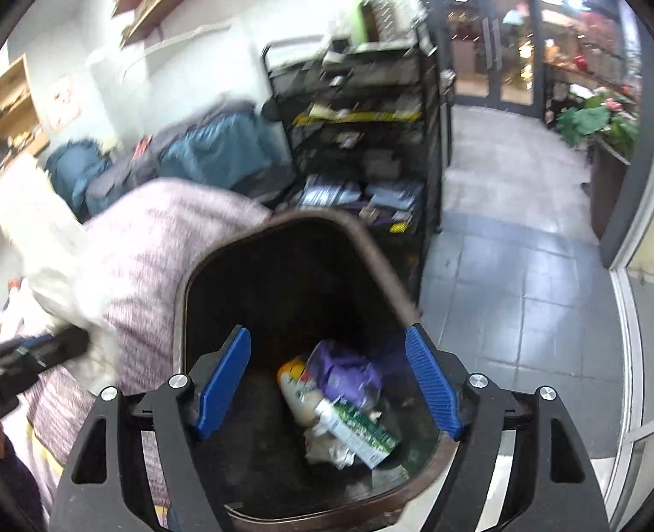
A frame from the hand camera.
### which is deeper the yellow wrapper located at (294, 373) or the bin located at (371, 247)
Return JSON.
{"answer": "yellow wrapper"}

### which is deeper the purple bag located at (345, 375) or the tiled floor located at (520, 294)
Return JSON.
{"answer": "tiled floor"}

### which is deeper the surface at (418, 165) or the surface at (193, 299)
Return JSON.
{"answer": "surface at (418, 165)"}

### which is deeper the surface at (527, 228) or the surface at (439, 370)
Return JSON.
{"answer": "surface at (527, 228)"}

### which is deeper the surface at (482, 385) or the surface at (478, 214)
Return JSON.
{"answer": "surface at (478, 214)"}

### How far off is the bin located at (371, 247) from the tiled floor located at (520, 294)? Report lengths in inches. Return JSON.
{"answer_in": 37.7}

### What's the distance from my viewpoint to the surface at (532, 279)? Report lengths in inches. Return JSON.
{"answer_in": 34.2}

